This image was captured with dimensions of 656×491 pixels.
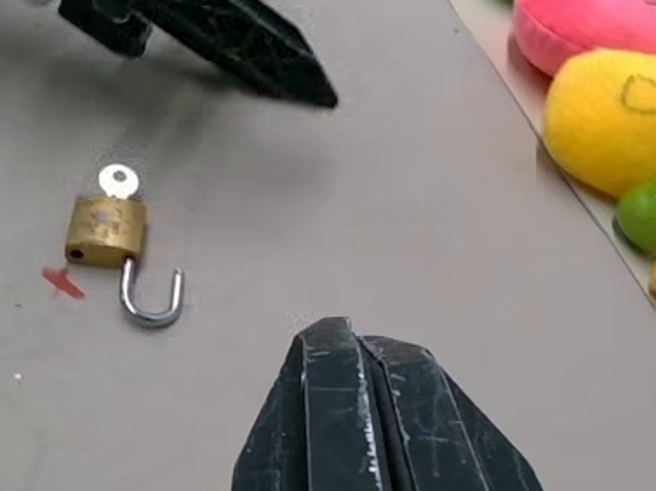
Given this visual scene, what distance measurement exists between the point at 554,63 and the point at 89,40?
0.696 ft

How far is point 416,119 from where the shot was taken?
312mm

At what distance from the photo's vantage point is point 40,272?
21.1 centimetres

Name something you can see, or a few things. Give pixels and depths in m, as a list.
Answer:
- padlock [107, 230]: 0.218 m

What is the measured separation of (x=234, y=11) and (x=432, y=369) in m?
0.206

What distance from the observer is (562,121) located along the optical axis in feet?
0.982

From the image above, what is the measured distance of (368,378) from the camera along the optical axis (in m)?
0.075

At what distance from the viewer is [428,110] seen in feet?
1.047

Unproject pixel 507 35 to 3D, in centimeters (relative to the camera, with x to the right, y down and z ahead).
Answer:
(9.6, -11.1, 38.2)

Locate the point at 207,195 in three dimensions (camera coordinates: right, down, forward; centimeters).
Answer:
(-4.3, -1.8, 25.0)

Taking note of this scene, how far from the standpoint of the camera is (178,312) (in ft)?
0.710

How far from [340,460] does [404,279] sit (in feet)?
0.614

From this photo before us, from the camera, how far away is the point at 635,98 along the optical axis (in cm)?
29.3

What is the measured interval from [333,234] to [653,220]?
0.129 metres

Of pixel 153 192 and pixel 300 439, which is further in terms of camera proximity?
pixel 153 192

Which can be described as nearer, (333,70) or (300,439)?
(300,439)

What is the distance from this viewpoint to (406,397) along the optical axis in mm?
72
